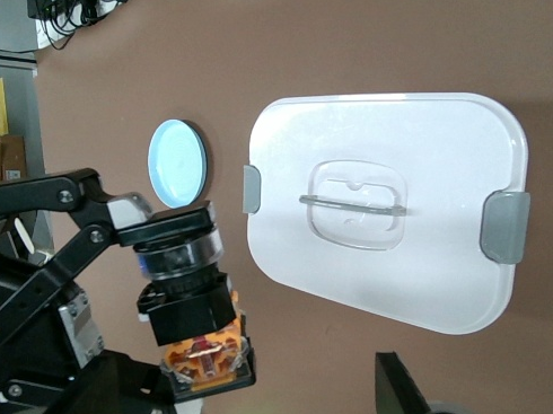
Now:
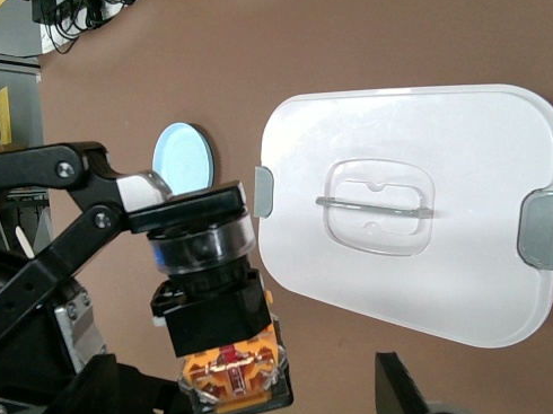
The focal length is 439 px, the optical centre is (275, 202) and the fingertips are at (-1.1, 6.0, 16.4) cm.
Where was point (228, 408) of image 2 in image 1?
[201, 387]
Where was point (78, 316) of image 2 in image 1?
[78, 313]
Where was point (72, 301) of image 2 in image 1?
[73, 301]
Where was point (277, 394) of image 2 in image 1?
[241, 375]
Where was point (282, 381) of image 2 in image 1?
[245, 365]
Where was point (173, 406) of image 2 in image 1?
[157, 386]
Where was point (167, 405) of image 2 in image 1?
[153, 385]
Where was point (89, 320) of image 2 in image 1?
[87, 316]
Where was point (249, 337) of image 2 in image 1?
[217, 329]
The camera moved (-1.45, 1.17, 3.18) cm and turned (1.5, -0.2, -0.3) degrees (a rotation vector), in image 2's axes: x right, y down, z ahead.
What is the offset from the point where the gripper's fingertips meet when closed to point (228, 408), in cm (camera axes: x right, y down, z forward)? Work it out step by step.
Match in image 1: (201, 387)
Lens distortion: small
With the camera's turn undone = (201, 387) rotated by (-1.5, 0.2, 0.3) degrees = (201, 400)
Disparity in x = 201 - 228 = -27 px
Pixels from centre = 201 - 275 = -74 px
Depth = (focal length * move right - pixels from centre * move ahead) / disparity = (439 * (-1.45) - (-74) * 3.18) / (-27) = (-636.55 - (-235.32)) / (-27) = -401.23 / (-27) = 14.9 cm
Right of the camera = (x - centre x) * depth / focal length = (228 - 275) * 14.9 / 439 = -1.6 cm
Down from the camera = (y - centre y) * depth / focal length = (408 - 202) * 14.9 / 439 = 7.0 cm
Offset = (right, down, depth) - fingertips = (-1.6, 7.0, 14.9) - (-1.1, 6.0, 16.4) = (-0.5, 1.0, -1.5) cm
Is that point where the fingertips would close? yes
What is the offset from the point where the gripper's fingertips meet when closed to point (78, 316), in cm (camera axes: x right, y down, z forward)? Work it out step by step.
Match in image 1: (78, 313)
Lens distortion: small
With the camera's turn undone = (78, 313) rotated by (-1.5, 0.2, 0.3) degrees = (78, 324)
Disparity in y = 324 - 316 = 8 px, too small to triangulate
Depth ≈ 15.0 cm
Right of the camera = (x - centre x) * depth / focal length = (78 - 275) * 15.0 / 439 = -6.7 cm
Down from the camera = (y - centre y) * depth / focal length = (316 - 202) * 15.0 / 439 = 3.9 cm
Offset = (right, down, depth) - fingertips = (-6.7, 3.9, 15.0) - (-1.1, 6.0, 16.4) = (-5.6, -2.1, -1.4) cm
Is that point where the fingertips would close? no
